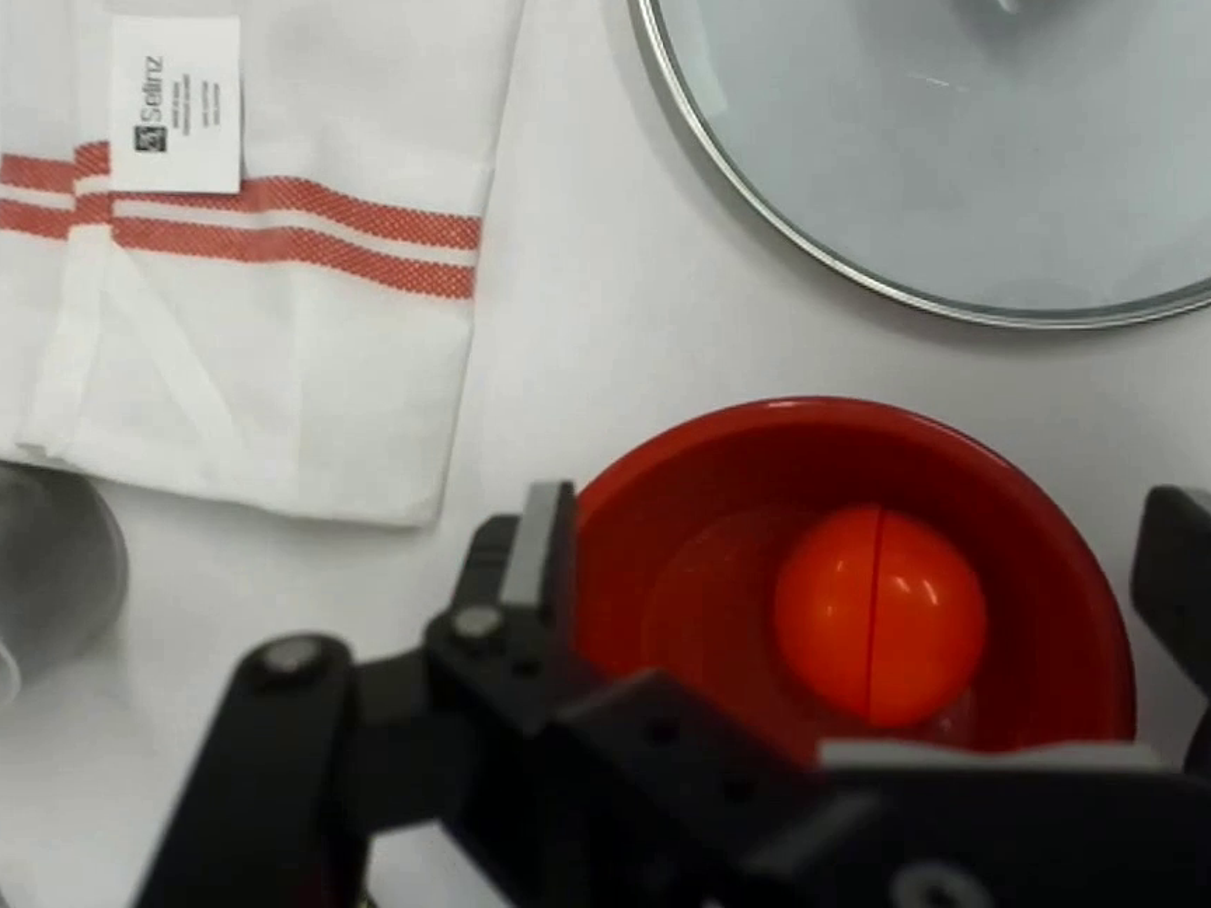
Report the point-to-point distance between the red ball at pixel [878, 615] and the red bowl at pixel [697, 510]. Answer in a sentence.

It's about 6.1 cm.

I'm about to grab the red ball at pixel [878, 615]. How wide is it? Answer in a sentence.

I'd estimate 5.8 cm.

